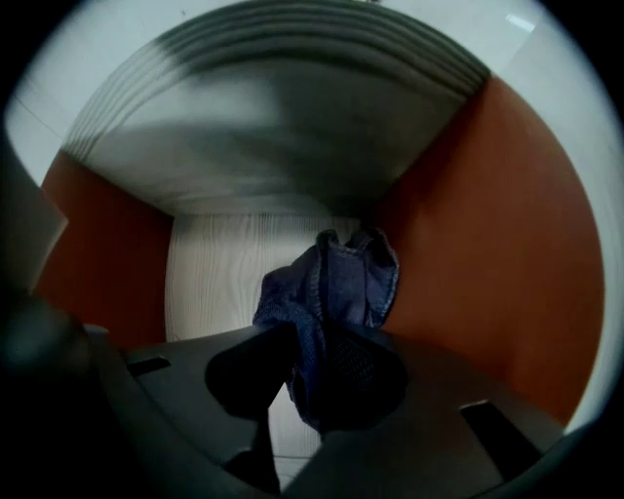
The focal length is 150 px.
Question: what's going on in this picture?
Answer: a wrist camera looks down at a gripper around a crumpled dark blue cloth, inside a box-like space with reddish-brown sides and a pale wood-grain base.

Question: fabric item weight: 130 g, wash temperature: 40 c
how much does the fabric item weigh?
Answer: it weighs 130 g.

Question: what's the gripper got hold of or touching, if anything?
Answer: a crumpled dark blue cloth

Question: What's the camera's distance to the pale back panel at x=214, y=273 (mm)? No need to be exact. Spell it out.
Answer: one hundred twenty-one millimetres

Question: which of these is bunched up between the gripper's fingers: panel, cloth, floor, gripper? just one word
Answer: cloth

